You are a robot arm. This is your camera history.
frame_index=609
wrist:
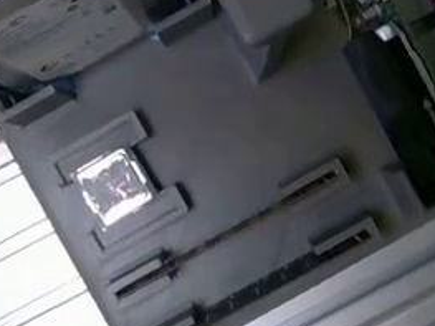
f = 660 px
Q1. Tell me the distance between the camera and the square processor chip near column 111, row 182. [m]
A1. 0.362

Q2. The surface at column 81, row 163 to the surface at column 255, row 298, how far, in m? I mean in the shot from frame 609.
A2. 0.124

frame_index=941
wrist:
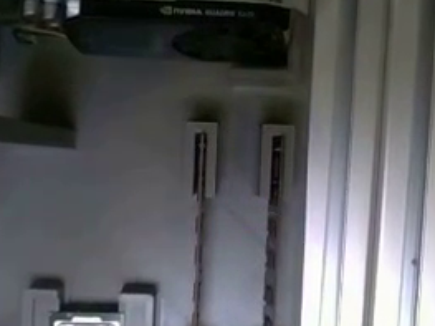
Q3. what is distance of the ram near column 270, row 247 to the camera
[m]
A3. 0.326

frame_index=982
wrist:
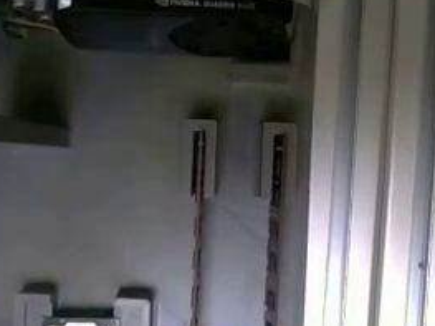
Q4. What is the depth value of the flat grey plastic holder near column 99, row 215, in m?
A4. 0.312

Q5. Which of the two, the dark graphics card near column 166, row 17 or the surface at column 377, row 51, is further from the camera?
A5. surface at column 377, row 51

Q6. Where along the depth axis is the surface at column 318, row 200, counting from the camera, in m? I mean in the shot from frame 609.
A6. 0.366

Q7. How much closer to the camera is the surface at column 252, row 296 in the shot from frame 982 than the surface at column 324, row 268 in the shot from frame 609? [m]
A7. 0.060

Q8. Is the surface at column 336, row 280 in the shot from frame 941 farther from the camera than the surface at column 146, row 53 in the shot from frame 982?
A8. yes

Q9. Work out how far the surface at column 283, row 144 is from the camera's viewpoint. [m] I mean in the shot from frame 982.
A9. 0.305

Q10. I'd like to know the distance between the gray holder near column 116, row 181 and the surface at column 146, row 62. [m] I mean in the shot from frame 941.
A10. 0.061

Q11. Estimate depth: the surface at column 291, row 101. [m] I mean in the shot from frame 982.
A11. 0.312

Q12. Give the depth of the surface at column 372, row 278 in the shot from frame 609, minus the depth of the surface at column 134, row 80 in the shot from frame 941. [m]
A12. 0.051

